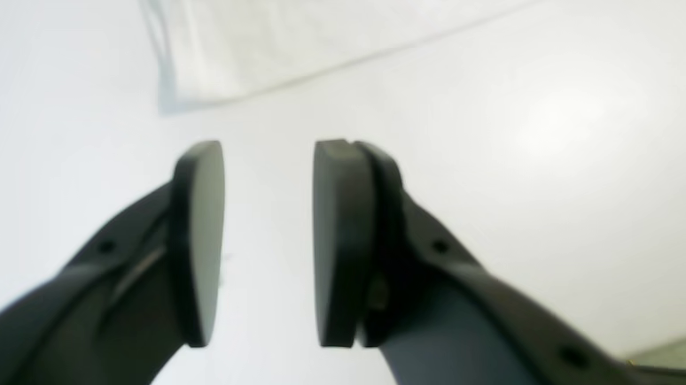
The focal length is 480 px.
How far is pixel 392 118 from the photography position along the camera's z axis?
0.27 metres

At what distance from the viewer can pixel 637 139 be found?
273 mm

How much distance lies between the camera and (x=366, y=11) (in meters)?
0.29

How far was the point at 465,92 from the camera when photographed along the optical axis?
0.28 meters

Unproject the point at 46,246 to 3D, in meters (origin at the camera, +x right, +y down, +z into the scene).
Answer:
(-0.162, 0.030, 0.245)

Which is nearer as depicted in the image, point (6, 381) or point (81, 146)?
point (6, 381)

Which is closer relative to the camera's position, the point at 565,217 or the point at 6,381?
the point at 6,381

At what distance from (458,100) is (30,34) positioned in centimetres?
26.1

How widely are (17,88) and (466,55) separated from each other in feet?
0.87

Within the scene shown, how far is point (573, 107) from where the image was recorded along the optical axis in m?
0.28

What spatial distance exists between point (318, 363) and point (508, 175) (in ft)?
0.45

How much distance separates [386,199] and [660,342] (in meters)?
0.21

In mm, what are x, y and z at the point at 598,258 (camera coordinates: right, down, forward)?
(124, 33, 254)

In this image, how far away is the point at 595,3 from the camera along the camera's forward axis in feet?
0.96

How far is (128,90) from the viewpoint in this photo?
0.889 ft

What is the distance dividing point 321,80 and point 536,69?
0.387ft

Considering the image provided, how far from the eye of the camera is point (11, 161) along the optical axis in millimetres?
256

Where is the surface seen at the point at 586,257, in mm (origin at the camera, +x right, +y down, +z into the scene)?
(118, 32, 254)

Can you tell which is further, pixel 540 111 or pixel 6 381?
pixel 540 111

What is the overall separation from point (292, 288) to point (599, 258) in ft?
0.50

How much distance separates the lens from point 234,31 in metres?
0.28
